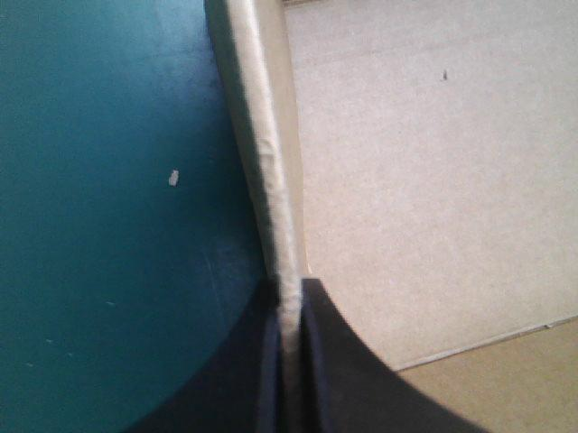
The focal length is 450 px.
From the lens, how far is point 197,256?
0.192 m

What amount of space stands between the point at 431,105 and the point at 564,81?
0.061 meters

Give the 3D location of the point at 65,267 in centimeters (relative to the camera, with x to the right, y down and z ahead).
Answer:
(-9.0, 3.0, 18.5)

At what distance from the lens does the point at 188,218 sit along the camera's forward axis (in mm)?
187

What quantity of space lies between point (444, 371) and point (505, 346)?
0.113 ft

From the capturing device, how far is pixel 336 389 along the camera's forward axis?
0.225 feet

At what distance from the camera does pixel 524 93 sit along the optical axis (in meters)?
0.194

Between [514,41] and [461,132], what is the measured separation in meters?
0.042

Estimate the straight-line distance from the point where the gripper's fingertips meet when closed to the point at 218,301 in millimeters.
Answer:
85

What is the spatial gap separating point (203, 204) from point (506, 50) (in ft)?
0.467

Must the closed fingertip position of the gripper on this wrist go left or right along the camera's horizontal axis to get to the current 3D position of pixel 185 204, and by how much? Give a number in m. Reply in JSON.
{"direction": "left", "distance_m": 0.043}

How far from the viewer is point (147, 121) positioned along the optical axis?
0.176m

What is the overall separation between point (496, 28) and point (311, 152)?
0.092 meters

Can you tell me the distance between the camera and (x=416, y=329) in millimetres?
216

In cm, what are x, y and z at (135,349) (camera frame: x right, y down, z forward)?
(-6.6, 6.8, 19.7)

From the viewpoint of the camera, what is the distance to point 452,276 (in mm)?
212

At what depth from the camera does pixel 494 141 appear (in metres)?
0.198

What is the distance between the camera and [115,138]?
176mm

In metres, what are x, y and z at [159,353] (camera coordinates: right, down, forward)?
(-0.056, 0.071, 0.199)

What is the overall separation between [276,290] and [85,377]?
139 mm

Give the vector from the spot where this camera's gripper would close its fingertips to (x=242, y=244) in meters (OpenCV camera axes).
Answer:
(-0.020, -0.009, 0.074)

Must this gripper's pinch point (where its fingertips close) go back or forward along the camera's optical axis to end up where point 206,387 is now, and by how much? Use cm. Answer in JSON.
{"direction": "back", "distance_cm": 5.0}
